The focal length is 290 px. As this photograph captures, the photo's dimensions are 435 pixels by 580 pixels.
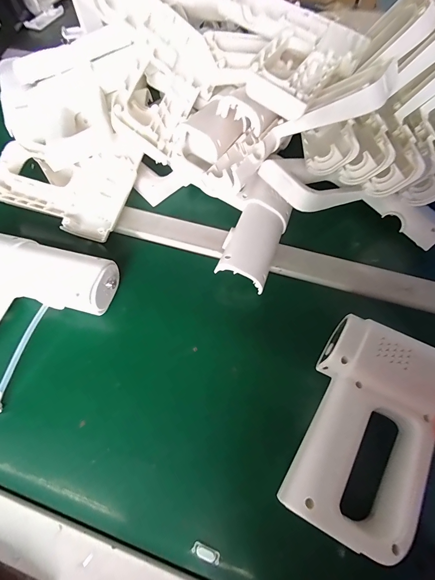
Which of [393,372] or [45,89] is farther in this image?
[45,89]

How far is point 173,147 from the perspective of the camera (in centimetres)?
38.1

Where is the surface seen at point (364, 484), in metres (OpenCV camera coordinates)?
(0.128, 0.169, 0.253)

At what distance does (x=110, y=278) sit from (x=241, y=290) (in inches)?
6.86

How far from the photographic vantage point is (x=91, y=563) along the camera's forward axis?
0.789 ft

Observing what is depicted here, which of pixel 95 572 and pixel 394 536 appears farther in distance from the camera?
pixel 95 572

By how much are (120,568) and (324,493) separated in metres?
0.18

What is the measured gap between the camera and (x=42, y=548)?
0.24 metres

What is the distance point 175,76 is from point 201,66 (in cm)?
4.3

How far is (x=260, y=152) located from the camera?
36.1 centimetres

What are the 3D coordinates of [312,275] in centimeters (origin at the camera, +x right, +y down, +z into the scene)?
(12.0, -1.9, 36.5)

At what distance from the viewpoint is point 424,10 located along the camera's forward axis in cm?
33.2

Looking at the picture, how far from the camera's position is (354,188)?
36.4cm

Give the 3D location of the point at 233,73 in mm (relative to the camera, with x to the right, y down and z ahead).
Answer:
(20, -261, 351)

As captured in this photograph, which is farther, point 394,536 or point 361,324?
point 361,324

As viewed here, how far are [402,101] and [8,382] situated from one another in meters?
0.57

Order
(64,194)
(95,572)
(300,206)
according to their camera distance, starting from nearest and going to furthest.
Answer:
(95,572) → (300,206) → (64,194)

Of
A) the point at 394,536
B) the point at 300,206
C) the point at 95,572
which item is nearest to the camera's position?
the point at 394,536

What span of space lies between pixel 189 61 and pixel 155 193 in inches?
7.27

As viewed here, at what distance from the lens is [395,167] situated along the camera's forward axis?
1.103 feet

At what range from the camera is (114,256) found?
0.40 metres

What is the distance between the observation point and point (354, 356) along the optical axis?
263mm

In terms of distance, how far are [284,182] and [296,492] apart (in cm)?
31.5
